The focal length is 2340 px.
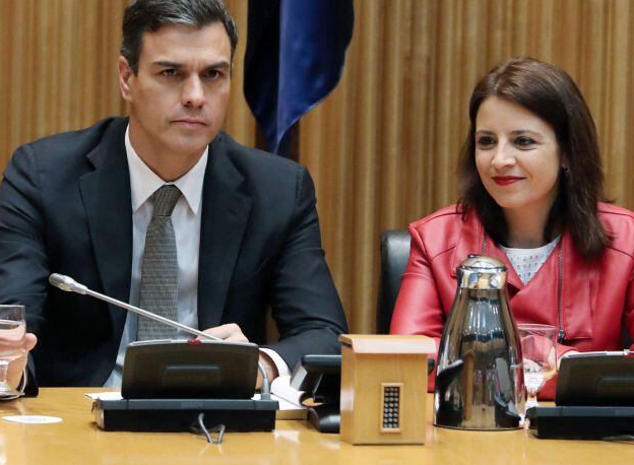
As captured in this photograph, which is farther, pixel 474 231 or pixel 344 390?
pixel 474 231

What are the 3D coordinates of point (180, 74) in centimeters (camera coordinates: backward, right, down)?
(-521, -30, -35)

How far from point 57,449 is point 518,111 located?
8.57 feet

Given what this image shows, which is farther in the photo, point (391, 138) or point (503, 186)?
point (391, 138)

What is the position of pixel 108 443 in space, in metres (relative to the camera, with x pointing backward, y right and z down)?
(-3.28, -0.29, 0.30)

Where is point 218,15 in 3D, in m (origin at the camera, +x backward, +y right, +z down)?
(-5.29, -0.22, -0.49)

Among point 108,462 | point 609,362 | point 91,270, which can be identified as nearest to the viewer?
point 108,462

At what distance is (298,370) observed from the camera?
12.8 ft

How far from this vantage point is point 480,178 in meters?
5.84

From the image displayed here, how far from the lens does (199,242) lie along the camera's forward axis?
211 inches

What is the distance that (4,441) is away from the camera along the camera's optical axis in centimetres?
329

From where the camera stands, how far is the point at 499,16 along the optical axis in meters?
7.52

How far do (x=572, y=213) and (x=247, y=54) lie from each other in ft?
5.02

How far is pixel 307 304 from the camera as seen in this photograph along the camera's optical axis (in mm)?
5352

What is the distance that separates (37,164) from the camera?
529 cm

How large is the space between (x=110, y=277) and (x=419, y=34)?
260 cm

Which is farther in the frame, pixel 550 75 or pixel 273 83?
pixel 273 83

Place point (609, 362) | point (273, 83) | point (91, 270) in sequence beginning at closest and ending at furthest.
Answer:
point (609, 362) < point (91, 270) < point (273, 83)

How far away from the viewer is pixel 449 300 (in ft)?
17.7

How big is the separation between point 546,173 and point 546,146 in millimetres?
66

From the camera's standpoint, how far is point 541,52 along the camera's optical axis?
7564mm

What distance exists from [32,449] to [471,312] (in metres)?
0.85

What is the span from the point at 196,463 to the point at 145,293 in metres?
2.15
